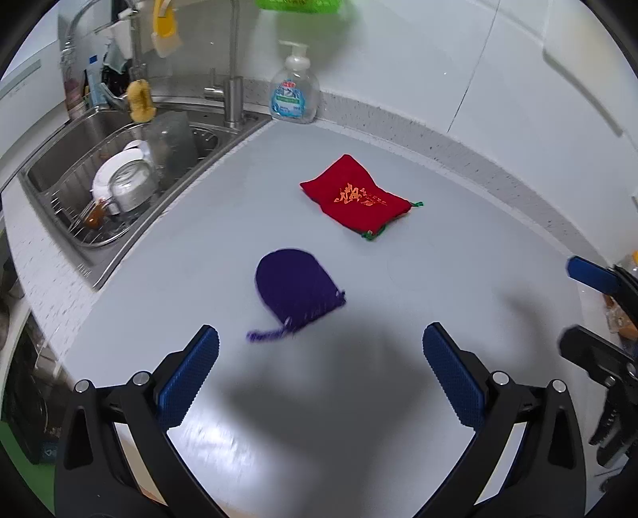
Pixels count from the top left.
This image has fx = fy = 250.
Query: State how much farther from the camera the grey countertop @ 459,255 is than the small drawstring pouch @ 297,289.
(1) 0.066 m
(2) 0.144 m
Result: (1) 0.066 m
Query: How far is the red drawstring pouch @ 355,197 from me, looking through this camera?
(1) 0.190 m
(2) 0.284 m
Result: (2) 0.284 m
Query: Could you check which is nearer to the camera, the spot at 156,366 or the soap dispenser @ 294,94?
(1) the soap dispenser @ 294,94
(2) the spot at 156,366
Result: (2) the spot at 156,366
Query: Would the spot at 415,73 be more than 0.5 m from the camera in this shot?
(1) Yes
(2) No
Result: (2) No
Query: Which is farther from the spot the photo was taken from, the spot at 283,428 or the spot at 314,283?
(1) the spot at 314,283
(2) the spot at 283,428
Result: (1) the spot at 314,283
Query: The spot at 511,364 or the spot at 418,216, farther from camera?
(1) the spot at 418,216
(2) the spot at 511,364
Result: (1) the spot at 418,216
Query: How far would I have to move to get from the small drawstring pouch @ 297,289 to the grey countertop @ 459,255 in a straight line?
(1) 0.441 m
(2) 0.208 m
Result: (2) 0.208 m
